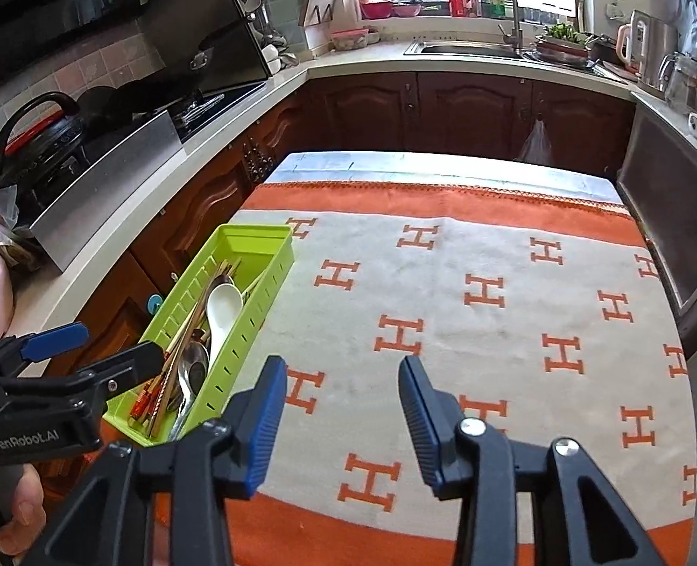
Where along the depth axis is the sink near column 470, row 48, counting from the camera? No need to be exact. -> about 38 inches
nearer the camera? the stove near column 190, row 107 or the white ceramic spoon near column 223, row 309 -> the white ceramic spoon
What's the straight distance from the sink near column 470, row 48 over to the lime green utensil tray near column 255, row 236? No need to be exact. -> about 46 inches
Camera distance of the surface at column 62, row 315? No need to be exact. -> about 12 inches
